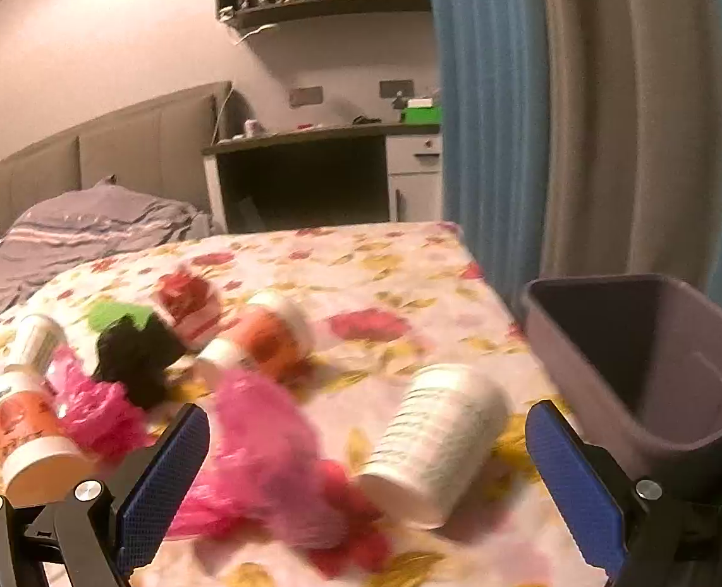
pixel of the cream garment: not in frame
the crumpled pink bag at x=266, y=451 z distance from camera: 15 centimetres
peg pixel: can't see any peg
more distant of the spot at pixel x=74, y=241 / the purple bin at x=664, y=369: the spot at pixel x=74, y=241
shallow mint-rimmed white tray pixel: shallow mint-rimmed white tray not visible
